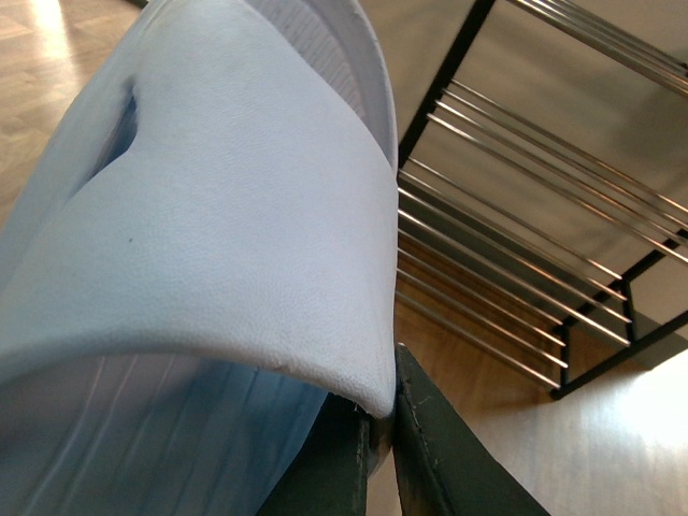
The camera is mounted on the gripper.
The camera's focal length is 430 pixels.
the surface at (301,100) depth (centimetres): 9.3
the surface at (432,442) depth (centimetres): 6.8
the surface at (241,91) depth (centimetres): 8.3
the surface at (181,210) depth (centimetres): 6.4
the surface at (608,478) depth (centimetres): 69.7
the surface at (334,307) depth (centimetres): 7.1
